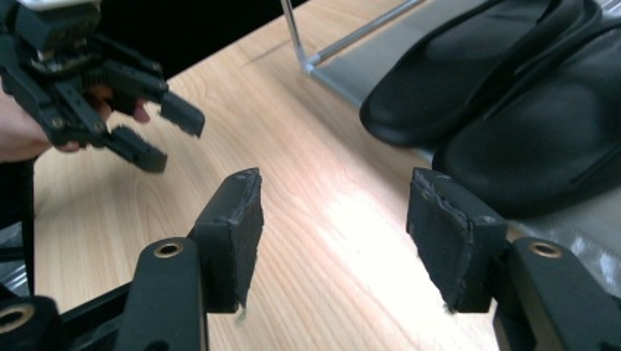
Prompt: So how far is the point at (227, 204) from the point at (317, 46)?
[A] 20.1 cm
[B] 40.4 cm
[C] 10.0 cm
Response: B

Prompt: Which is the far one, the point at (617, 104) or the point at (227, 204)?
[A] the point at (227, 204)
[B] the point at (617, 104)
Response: B

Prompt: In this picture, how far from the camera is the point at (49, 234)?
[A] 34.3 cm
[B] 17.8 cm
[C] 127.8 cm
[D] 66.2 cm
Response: A

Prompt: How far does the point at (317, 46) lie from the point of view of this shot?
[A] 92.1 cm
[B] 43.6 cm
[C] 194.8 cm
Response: B

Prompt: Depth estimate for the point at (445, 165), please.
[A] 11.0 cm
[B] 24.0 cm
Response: B

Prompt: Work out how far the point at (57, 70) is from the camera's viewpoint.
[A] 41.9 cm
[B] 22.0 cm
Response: B

